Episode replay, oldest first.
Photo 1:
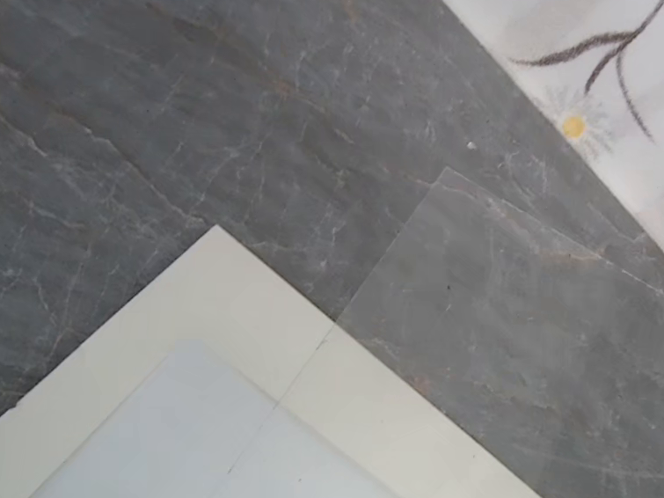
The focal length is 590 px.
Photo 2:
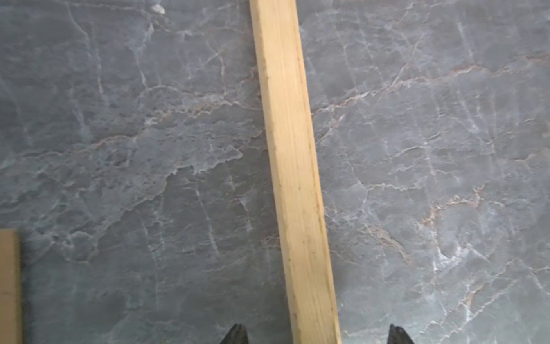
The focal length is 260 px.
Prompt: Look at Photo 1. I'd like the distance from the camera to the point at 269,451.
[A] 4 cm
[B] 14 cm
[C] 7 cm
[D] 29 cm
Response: D

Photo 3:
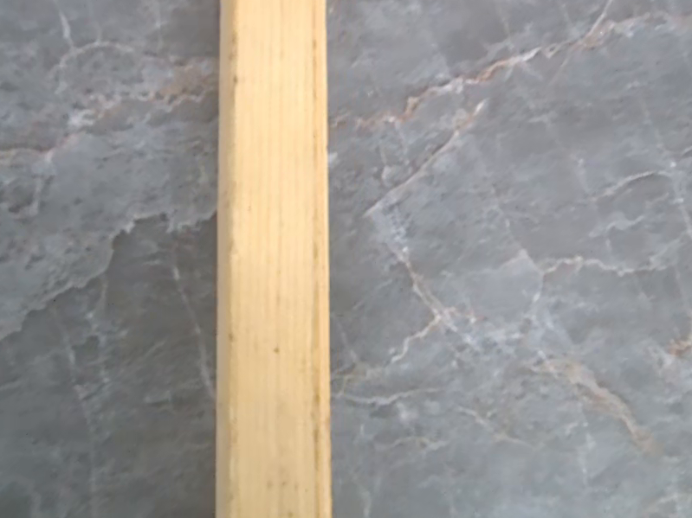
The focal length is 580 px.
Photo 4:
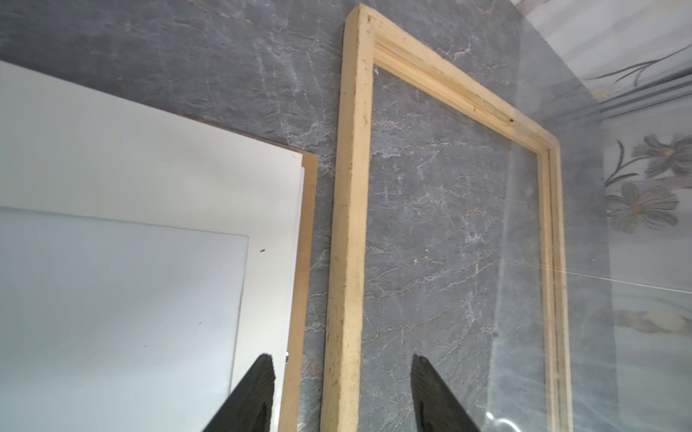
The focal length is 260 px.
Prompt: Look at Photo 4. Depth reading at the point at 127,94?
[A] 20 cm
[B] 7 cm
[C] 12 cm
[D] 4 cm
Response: C

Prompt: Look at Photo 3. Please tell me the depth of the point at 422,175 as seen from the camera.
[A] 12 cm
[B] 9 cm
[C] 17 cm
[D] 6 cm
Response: A

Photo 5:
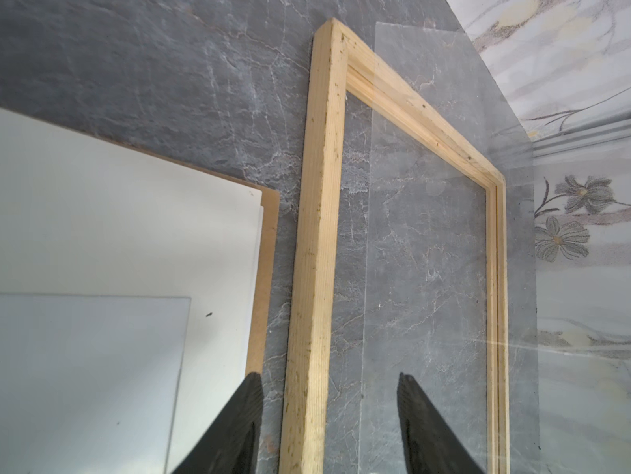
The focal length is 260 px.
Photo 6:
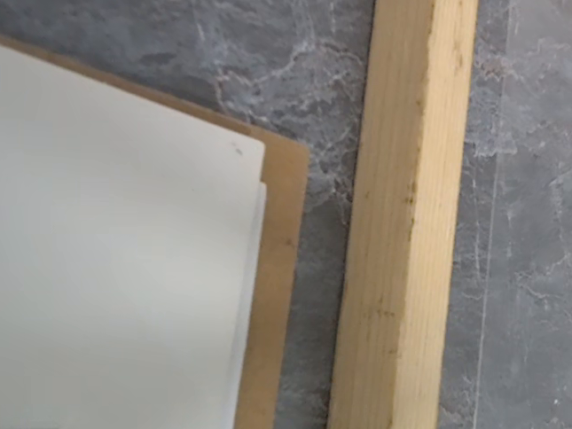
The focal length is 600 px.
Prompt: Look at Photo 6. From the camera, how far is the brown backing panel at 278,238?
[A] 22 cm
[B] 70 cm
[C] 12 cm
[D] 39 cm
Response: C

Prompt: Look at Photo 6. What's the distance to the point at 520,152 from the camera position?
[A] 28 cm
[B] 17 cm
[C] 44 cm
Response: B

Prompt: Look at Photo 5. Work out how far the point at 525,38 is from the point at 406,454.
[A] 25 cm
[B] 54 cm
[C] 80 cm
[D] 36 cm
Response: B

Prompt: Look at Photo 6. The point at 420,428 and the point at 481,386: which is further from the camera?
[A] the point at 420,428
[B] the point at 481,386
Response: B

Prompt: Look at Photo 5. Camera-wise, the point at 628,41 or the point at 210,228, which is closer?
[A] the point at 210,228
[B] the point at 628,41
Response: A

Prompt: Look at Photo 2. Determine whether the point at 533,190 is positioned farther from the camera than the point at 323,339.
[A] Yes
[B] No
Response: A

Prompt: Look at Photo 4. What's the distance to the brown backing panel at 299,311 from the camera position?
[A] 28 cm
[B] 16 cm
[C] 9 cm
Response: B

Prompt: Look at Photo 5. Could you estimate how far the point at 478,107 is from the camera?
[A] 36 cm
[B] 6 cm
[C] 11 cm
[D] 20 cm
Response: A

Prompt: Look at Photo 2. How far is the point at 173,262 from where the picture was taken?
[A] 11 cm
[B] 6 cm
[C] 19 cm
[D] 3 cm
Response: A

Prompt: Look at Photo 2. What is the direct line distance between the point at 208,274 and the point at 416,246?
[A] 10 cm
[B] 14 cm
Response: A

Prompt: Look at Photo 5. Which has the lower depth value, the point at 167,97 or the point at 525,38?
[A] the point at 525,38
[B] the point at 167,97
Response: B

